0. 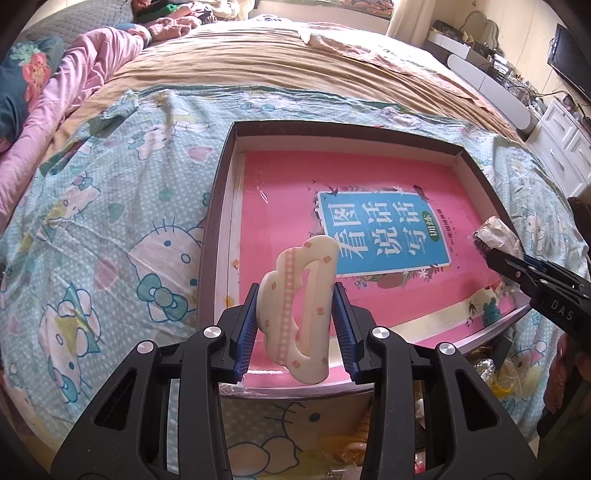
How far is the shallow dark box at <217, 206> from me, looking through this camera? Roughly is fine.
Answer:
Roughly 15 cm
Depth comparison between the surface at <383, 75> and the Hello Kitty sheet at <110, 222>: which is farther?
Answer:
The surface at <383, 75>
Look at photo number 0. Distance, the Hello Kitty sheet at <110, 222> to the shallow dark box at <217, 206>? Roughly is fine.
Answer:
Roughly 13 cm
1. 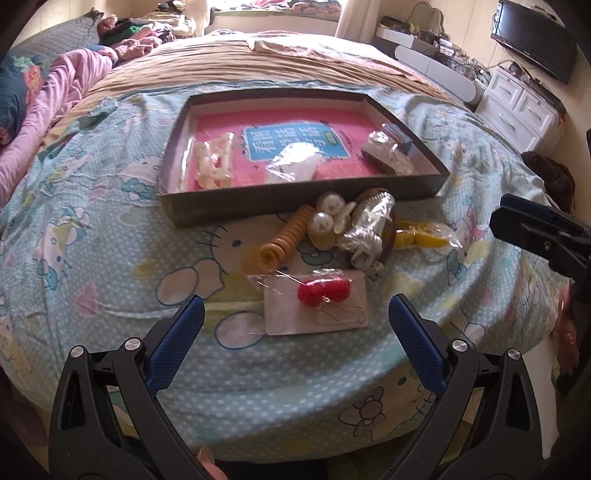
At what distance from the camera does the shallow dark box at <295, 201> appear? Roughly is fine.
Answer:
Roughly 19 cm
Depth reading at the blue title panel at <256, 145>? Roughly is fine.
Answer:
Roughly 25 cm
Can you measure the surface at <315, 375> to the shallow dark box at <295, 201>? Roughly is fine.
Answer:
Roughly 13 cm
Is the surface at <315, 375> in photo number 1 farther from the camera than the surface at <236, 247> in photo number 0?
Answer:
No
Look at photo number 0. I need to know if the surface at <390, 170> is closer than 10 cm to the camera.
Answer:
No
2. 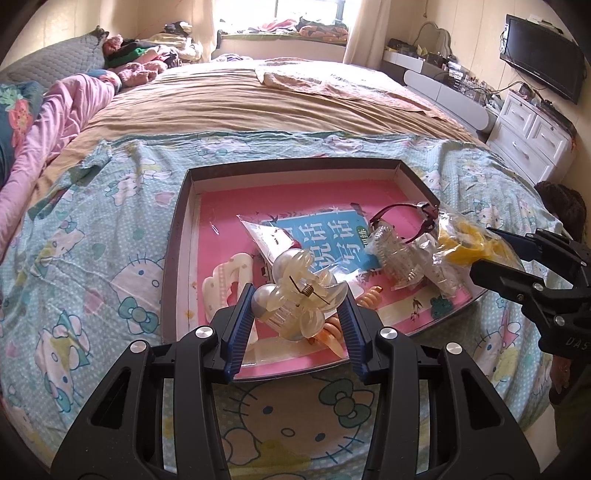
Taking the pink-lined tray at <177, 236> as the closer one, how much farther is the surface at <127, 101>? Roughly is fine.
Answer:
Roughly 43 cm
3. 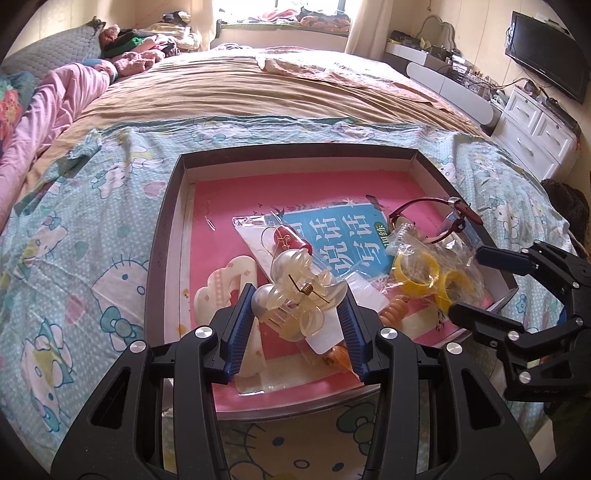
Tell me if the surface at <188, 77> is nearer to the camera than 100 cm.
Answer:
Yes
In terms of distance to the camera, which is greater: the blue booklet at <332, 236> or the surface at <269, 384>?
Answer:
The blue booklet at <332, 236>
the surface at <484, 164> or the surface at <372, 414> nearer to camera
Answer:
The surface at <372, 414>
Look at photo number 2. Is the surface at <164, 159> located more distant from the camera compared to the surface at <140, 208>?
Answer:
Yes
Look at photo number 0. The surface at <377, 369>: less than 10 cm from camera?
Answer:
Yes
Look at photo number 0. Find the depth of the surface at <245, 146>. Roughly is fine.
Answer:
Roughly 22 cm
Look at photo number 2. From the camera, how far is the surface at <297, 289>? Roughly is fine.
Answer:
Roughly 10 cm
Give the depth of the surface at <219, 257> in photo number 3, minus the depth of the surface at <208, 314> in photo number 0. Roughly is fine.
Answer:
6 cm
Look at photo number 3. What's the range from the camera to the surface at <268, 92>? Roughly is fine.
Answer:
Roughly 45 cm
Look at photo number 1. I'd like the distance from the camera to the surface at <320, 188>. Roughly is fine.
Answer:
Roughly 18 cm
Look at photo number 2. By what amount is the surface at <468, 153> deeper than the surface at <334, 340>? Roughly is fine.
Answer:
Roughly 32 cm
